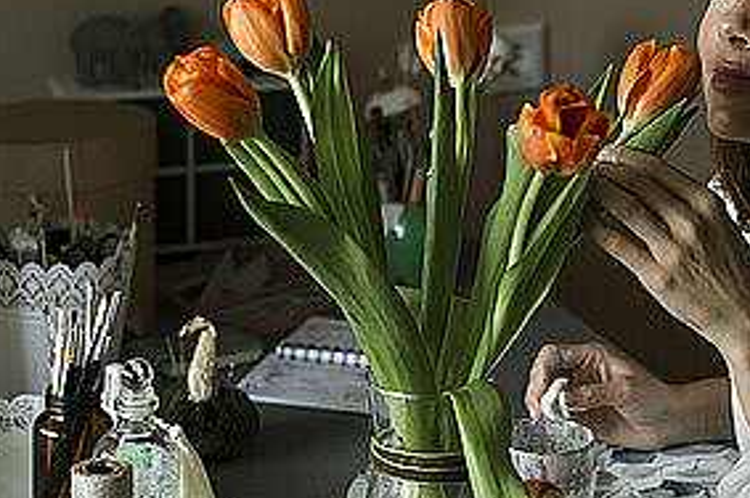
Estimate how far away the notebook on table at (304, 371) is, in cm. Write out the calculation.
Endpoints: (240, 383), (368, 383)
Physical size ≈ 11.7 cm
Size in the image = 368 − 240 = 128 px
Focal length ≈ 1970 px
Depth = focal length × physical size ÷ size in the image = 1970 × 11.7 ÷ 128 = 180.1 cm
